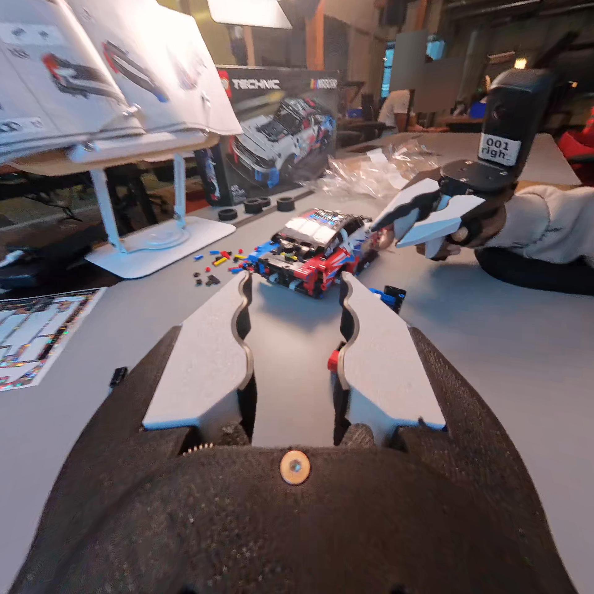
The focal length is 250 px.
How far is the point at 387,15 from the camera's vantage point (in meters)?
4.710

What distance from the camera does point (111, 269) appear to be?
1.266 ft

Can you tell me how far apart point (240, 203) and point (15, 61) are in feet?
1.370

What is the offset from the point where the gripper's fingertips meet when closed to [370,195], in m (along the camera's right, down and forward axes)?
(0.190, -0.247, 0.494)

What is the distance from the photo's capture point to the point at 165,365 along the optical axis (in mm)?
77

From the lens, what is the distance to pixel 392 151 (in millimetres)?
682

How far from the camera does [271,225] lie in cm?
50.9

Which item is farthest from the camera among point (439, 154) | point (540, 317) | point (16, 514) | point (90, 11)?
point (439, 154)

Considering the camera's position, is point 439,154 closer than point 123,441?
No

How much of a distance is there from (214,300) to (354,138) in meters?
1.190

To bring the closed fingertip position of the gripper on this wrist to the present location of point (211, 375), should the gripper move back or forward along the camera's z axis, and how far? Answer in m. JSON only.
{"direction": "back", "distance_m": 0.079}

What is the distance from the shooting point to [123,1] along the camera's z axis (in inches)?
13.27

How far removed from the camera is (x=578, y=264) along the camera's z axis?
0.311 m

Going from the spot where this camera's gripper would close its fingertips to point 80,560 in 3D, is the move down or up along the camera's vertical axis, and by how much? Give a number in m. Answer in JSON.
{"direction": "down", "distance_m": 0.056}

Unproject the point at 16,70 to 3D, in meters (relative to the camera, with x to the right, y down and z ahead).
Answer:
(-0.269, -0.218, 0.239)

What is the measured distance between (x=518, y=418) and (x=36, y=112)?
508 mm

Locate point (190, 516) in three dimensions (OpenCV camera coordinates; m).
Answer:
(-0.019, 0.038, 0.044)

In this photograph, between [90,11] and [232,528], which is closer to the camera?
[232,528]

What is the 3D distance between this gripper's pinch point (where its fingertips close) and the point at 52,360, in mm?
273

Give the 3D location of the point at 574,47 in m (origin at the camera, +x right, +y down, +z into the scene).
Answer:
(4.219, -3.800, 3.796)

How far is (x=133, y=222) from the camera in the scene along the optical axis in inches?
83.11

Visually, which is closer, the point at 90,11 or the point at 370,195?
the point at 90,11

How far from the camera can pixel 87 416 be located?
0.657 ft

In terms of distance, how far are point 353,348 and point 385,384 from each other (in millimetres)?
16

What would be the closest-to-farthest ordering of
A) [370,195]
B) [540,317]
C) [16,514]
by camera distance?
[16,514]
[540,317]
[370,195]

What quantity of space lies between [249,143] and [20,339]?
0.544m

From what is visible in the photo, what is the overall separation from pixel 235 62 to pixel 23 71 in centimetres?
45.0
